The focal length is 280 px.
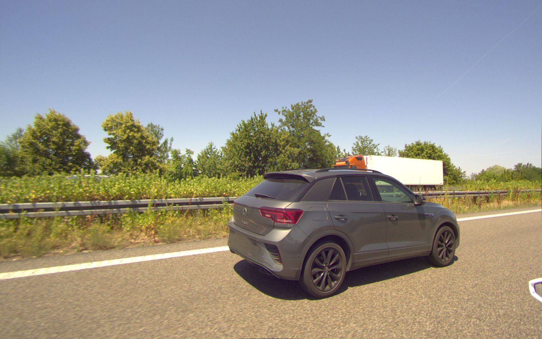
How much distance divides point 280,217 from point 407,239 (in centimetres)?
453

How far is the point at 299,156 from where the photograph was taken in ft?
132

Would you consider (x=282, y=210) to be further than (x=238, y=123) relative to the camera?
No

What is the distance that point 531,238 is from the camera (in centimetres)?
672

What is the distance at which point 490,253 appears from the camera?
17.5ft

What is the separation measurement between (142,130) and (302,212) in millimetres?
31702

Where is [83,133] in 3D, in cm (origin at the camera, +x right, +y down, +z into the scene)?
(-1902, -365, 2789)

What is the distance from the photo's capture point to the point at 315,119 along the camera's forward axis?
39632mm

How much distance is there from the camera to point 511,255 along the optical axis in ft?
16.9

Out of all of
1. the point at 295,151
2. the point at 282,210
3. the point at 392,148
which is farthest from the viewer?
the point at 392,148

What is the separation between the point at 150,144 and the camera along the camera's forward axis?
3048cm

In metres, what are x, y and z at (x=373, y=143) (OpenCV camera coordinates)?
(16.84, -4.50, 46.87)

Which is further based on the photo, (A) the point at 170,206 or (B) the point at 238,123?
(B) the point at 238,123

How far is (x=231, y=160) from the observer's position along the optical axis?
1351 inches

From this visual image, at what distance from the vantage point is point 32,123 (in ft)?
81.1

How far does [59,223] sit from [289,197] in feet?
16.4

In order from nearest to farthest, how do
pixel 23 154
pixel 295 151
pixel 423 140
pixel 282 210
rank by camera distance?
1. pixel 282 210
2. pixel 23 154
3. pixel 295 151
4. pixel 423 140

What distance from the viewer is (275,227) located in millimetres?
3024

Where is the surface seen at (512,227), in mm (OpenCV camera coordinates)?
(6903, 1557, 8013)

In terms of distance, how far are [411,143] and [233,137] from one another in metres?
37.2

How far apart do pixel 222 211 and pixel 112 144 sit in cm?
3091

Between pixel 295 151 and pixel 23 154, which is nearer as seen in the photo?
pixel 23 154

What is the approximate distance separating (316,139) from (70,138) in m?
28.5
